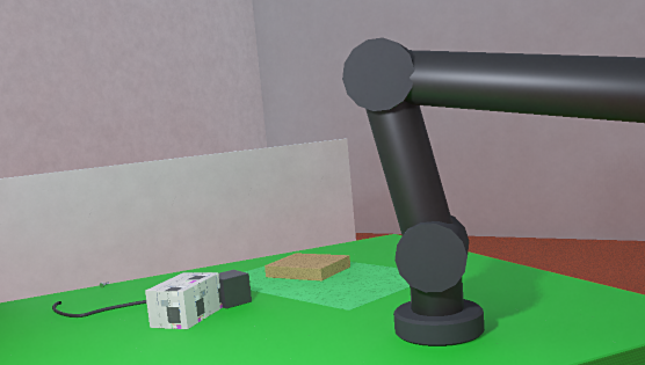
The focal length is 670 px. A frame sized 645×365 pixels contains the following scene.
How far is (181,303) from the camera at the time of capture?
1.072 metres

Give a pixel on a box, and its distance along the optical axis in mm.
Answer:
(183, 300), 1070 mm

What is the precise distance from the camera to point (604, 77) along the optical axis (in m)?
0.770

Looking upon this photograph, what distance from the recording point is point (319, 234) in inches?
76.40

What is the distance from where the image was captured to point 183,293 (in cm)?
107.0

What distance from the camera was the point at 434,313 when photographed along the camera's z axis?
93.0 centimetres

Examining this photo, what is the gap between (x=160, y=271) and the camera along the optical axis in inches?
69.08

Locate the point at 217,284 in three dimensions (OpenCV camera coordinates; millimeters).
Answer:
(-186, 181, 1174)

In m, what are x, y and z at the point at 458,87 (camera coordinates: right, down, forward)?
(0.170, -0.118, 0.854)

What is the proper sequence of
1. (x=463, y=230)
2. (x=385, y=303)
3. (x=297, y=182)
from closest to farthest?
(x=463, y=230) → (x=385, y=303) → (x=297, y=182)

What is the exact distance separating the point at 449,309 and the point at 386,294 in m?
0.261

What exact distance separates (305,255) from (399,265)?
0.556m

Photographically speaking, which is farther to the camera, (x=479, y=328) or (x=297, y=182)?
(x=297, y=182)

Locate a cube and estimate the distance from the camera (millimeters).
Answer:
(234,289), 1186 millimeters

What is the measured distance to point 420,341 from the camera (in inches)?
36.02

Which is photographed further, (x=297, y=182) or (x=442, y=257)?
(x=297, y=182)

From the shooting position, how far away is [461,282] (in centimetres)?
94.6

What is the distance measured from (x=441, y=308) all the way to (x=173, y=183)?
3.328ft

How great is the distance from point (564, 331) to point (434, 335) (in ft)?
0.591
